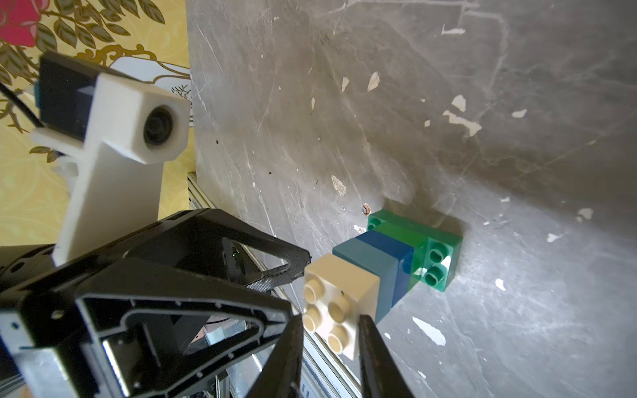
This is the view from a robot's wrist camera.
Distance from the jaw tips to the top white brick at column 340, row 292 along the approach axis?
1.0 centimeters.
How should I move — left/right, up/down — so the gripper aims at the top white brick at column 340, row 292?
Right by 0.6 centimeters and up by 0.9 centimeters.
